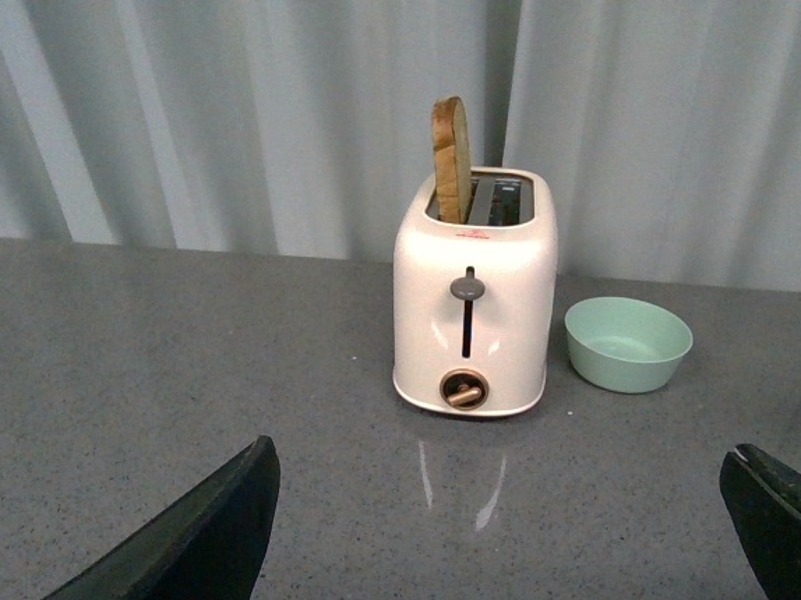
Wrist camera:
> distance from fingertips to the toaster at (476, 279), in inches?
11.5 in
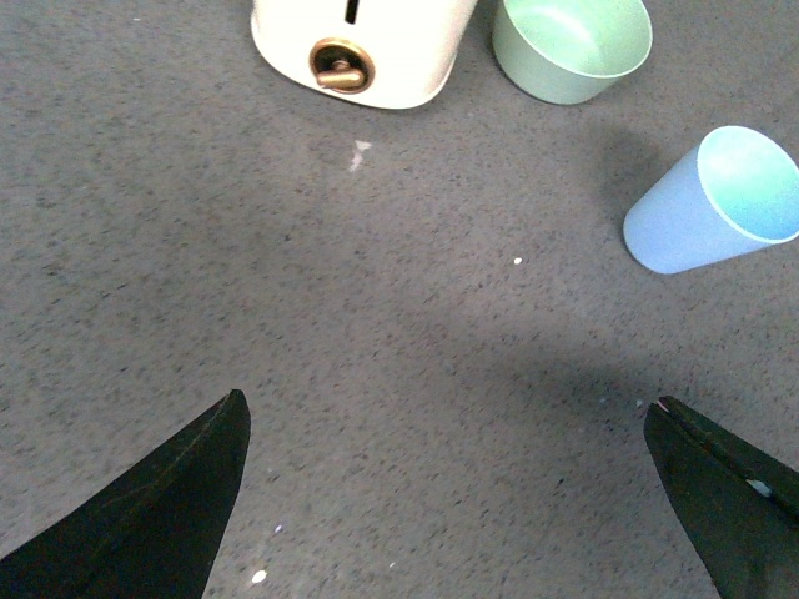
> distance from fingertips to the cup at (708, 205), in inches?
9.8 in
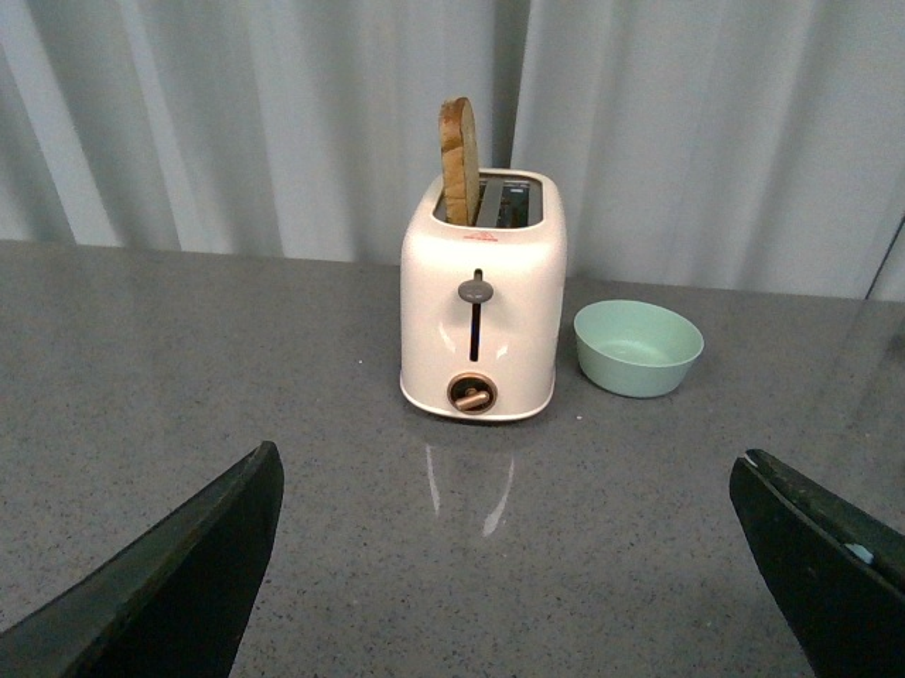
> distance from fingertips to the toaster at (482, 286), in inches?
11.4 in
